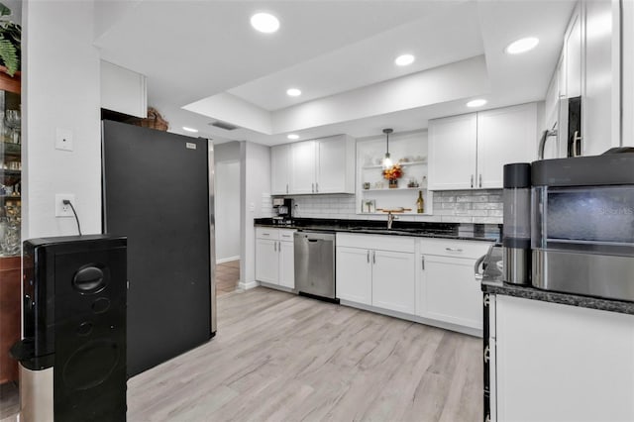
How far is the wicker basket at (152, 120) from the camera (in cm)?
242.8
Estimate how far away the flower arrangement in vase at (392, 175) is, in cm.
373.4
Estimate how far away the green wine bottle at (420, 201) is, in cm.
356.2
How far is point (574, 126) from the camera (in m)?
1.362
